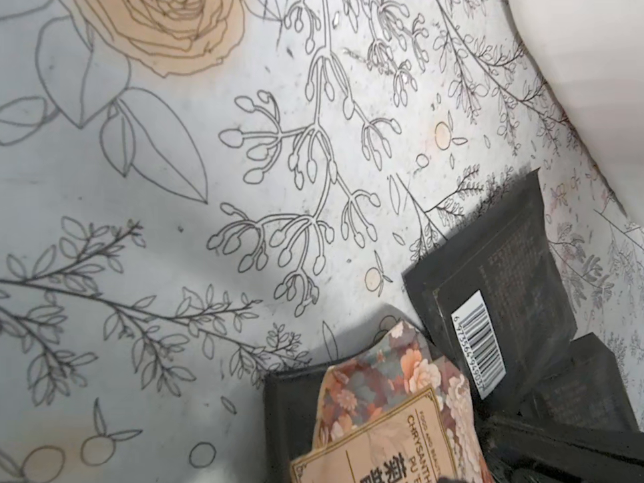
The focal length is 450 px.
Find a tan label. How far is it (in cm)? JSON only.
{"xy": [366, 481], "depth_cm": 11.9}
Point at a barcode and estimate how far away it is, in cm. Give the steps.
Position in the image: (473, 323)
Opposite edges: (465, 301), (493, 387)
Span in pixels = √((493 - 465)² + (387 - 301)²) = 90 px
Actual span ≈ 3.5 cm
Distance = focal length · actual span / span in pixels = 450 · 3.5 / 90 = 17.5 cm
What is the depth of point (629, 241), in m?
0.289
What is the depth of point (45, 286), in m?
0.082
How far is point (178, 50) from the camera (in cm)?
9.5
